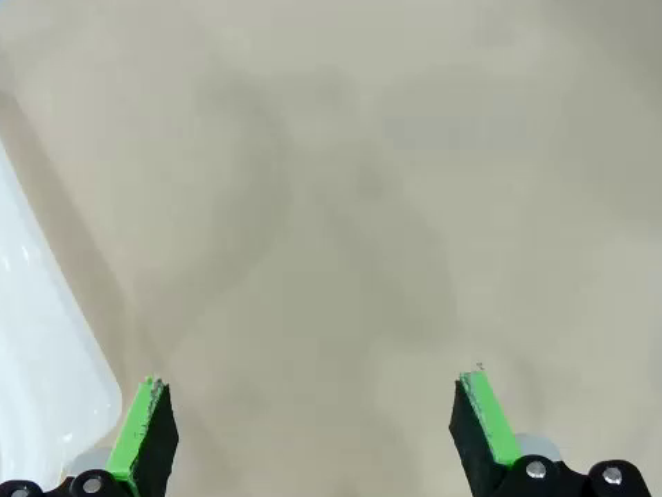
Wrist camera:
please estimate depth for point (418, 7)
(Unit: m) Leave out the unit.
0.259

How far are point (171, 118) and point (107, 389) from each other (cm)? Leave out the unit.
15.0

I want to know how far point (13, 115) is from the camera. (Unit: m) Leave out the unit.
0.274

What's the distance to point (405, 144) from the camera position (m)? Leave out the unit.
0.250

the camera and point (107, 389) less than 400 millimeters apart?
Yes

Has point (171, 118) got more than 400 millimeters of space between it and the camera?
No

